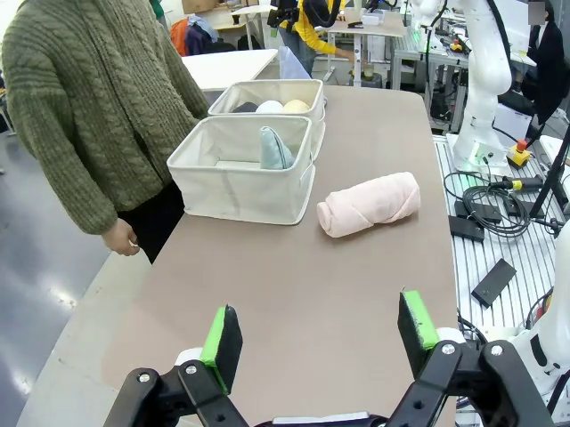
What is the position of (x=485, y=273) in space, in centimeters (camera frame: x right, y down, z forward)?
(51.6, 14.4, 69.9)

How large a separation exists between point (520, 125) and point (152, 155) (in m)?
2.461

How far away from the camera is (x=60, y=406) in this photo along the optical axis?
113.4cm

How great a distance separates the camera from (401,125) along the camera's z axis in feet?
3.051

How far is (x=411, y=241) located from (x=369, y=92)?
714mm

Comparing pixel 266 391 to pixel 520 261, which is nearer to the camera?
pixel 266 391

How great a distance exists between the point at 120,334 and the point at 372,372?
1.460 ft

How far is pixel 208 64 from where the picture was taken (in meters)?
1.657

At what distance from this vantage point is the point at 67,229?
2.134m

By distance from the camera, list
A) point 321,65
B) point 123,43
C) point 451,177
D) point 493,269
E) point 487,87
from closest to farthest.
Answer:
point 123,43 → point 493,269 → point 487,87 → point 451,177 → point 321,65

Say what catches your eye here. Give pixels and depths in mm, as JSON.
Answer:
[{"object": "pale pink rolled towel", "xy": [370, 204], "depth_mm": 603}, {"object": "pale teal folded towel", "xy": [273, 149], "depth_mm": 585}]

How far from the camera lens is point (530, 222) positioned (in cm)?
79.3

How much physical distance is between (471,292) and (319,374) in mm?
453

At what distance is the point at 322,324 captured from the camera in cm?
51.3

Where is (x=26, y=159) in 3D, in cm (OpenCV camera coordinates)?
(-324.8, -72.8, 312.6)

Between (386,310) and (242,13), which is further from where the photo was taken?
(242,13)

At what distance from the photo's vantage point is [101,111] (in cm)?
57.8

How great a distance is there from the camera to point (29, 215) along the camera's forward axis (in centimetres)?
231.2
